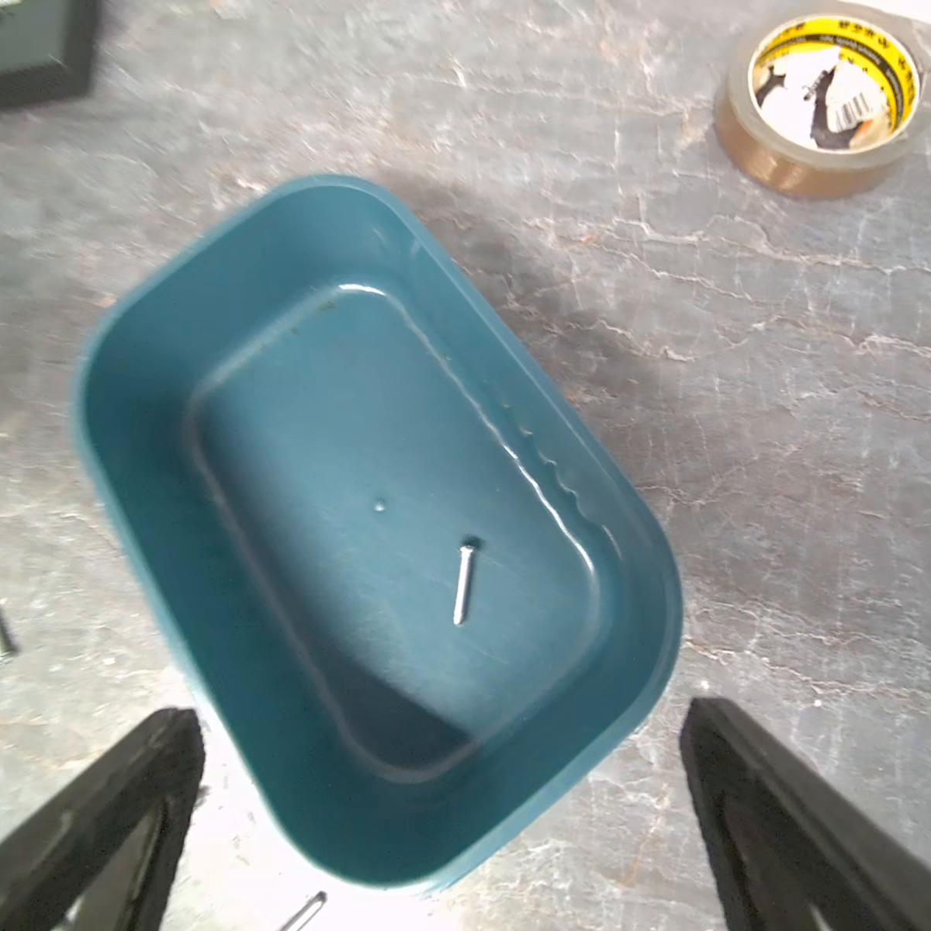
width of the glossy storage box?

approximately 0.165 m

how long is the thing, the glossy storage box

approximately 0.252 m

